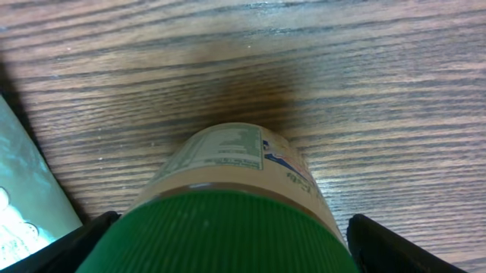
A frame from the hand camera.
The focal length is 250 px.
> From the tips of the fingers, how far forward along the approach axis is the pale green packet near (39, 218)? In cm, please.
1.0 centimeters
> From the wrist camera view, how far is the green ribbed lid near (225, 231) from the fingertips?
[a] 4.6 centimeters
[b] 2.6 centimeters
[a]
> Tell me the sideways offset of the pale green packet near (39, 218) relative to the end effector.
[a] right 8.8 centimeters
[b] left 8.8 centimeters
[b]
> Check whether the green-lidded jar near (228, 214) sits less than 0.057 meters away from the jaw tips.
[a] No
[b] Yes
[b]
